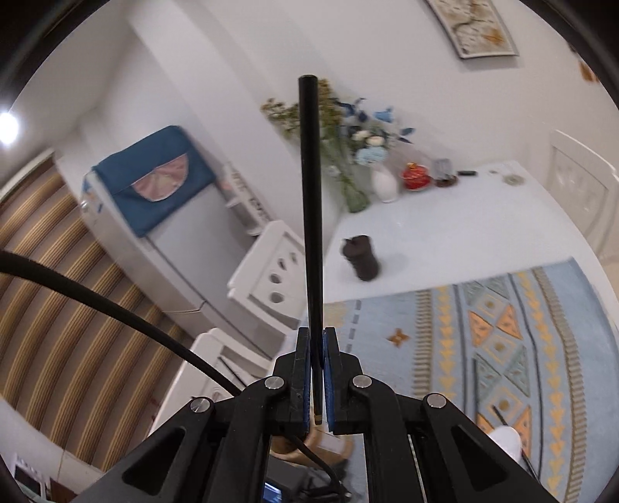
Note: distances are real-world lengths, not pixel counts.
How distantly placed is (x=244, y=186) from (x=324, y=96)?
1.535ft

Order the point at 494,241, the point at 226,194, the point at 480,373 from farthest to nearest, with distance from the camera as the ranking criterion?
the point at 226,194, the point at 494,241, the point at 480,373

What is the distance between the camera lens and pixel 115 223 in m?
0.698

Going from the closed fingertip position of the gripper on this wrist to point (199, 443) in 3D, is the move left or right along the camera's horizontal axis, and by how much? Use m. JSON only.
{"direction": "left", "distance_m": 0.033}

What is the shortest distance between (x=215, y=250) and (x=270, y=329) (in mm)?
604

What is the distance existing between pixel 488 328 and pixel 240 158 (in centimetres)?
91.7

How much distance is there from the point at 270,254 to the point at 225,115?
21.37 inches

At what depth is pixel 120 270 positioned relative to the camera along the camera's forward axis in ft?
3.769

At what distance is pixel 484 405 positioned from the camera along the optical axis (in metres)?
0.243

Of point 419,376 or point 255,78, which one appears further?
point 255,78

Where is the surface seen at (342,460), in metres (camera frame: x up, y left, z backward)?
(-0.291, -0.050, -0.287)

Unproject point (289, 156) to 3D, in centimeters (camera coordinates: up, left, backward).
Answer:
(40.6, 7.4, -75.1)

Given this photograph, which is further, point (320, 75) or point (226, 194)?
point (226, 194)

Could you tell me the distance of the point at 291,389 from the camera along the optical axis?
0.079 m

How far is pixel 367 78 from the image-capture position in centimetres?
60.1

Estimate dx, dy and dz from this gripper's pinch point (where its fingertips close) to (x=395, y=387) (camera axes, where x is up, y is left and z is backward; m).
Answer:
(-0.154, -0.143, -0.224)

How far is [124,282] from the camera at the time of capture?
1.166m

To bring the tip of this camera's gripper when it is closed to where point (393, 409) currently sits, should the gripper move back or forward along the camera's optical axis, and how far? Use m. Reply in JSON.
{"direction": "back", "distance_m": 0.067}

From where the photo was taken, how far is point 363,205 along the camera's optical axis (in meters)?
0.891

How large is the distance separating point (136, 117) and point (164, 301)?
3.643 ft

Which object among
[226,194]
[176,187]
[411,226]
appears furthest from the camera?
[226,194]

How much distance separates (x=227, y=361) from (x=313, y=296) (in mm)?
511

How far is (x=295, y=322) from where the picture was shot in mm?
709

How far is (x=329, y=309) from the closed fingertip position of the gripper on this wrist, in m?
0.470

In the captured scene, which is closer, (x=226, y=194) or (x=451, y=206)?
(x=451, y=206)

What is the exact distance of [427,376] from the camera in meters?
0.334

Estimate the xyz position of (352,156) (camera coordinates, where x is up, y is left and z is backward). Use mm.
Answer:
(441, -156, -805)
